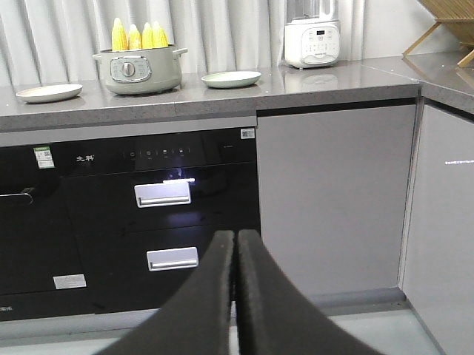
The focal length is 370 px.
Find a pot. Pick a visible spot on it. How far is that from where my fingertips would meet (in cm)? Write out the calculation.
Where the fingertips would meet: pixel (236, 259), depth ≈ 12.0 cm
Pot: pixel (141, 70), depth ≈ 108.6 cm
Forward = object depth - fingertip depth = 108.6 - 12.0 = 96.6 cm
Right of the fingertips ≈ -27.5 cm
Down from the fingertips ≈ -31.2 cm
Straight-line distance = sqrt(forward^2 + right^2 + down^2) = sqrt(96.6^2 + (-27.5)^2 + (-31.2)^2) = 105.2 cm
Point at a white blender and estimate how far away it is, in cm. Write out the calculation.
Position in the image: (313, 25)
Edges: (285, 34), (339, 34)
Apparent size = 339 - 285 = 54 px
Actual size ≈ 20.5 cm
Distance from the camera = focal length * actual size / apparent size = 370 * 20.5 / 54 = 140.5 cm
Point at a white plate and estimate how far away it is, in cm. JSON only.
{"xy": [53, 92], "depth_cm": 124.4}
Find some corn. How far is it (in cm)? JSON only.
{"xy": [119, 36], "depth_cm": 119.4}
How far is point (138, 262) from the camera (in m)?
1.229
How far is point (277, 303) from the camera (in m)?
0.077
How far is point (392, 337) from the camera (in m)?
1.238
